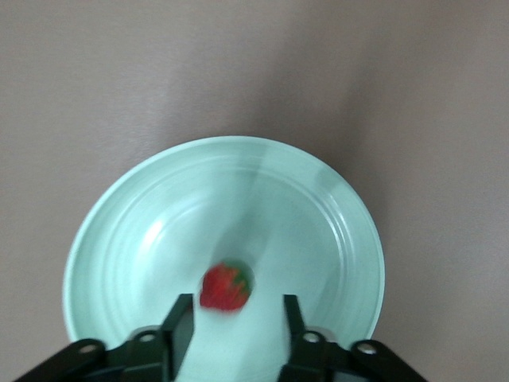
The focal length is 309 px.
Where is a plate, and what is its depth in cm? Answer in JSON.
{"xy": [286, 231], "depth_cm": 20.8}
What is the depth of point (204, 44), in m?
0.19
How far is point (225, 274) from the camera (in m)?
0.20
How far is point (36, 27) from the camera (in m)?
0.17
